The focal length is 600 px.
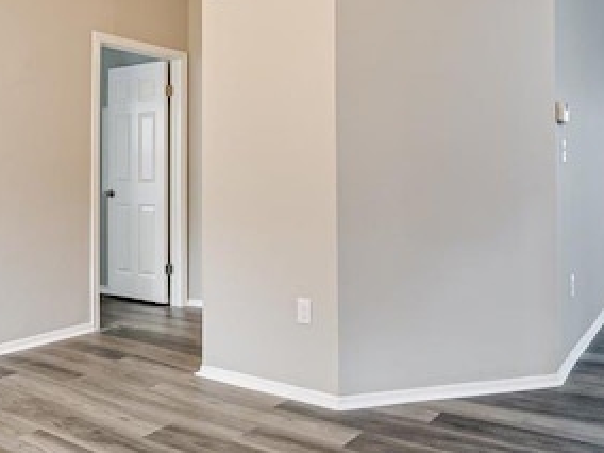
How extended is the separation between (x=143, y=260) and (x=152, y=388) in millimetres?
2128

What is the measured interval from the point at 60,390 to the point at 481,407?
214 cm

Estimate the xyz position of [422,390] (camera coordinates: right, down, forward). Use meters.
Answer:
(0.61, 0.80, 3.02)

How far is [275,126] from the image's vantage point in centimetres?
307

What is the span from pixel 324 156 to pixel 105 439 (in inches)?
61.2

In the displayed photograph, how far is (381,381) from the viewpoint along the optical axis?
3001 mm

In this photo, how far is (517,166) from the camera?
299cm

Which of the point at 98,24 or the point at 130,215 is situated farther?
the point at 130,215

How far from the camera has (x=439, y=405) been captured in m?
2.94

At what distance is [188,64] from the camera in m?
5.01

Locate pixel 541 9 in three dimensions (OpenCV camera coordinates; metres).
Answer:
(1.25, -1.13, 2.90)

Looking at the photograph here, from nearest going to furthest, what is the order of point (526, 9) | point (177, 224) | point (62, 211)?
1. point (526, 9)
2. point (62, 211)
3. point (177, 224)

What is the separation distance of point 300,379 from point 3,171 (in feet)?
7.60

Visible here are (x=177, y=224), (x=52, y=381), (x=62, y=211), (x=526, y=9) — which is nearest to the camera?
(x=526, y=9)

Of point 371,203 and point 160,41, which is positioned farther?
point 160,41

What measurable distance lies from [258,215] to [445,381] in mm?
1271

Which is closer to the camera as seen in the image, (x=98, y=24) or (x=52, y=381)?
(x=52, y=381)

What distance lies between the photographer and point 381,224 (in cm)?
293

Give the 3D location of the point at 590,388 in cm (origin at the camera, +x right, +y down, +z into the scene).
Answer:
(150, 82, 306)

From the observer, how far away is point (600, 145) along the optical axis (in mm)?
4157

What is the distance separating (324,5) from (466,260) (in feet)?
4.78

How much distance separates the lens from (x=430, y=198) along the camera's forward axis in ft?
9.69

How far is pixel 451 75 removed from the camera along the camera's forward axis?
290 centimetres
